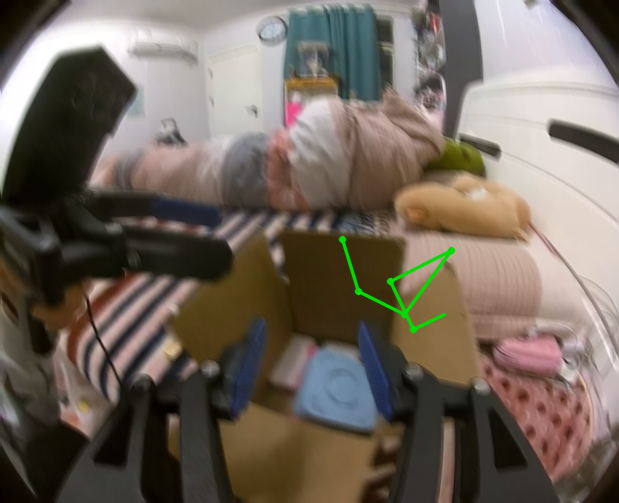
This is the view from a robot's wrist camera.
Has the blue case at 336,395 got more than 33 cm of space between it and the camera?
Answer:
nope
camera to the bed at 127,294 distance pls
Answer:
roughly 40 cm
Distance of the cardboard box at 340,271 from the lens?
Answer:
roughly 24 cm
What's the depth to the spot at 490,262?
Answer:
roughly 29 cm
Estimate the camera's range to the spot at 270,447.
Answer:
roughly 12 cm
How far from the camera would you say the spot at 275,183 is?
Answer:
roughly 68 cm
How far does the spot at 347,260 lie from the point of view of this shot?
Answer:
roughly 24 cm
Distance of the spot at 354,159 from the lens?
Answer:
roughly 58 cm
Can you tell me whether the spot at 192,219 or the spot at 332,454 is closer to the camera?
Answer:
the spot at 332,454
